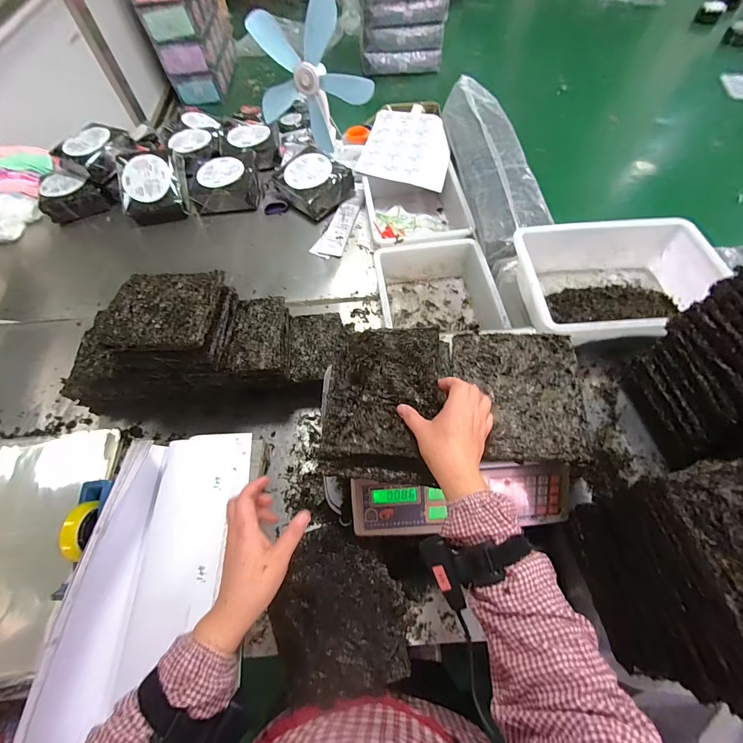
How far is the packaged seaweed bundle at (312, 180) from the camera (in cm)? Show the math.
Edge pixels: (289, 206), (339, 162)
Physical span ≈ 22.0 cm
Apparent span = √((339 − 289)² + (206 − 162)²) = 67 px
Focal length ≈ 360 px
Depth = focal length × physical span ÷ apparent span = 360 × 22.0 ÷ 67 = 118.2 cm
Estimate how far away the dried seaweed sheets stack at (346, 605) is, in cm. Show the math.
Edge pixels: (324, 525), (324, 705)
Physical span ≈ 27.1 cm
Apparent span = 705 − 525 = 180 px
Depth = focal length × physical span ÷ apparent span = 360 × 27.1 ÷ 180 = 54.2 cm
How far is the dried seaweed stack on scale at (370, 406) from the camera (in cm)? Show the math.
Edge pixels: (383, 329), (383, 481)
Physical span ≈ 21.2 cm
Apparent span = 481 − 329 = 152 px
Depth = focal length × physical span ÷ apparent span = 360 × 21.2 ÷ 152 = 50.2 cm
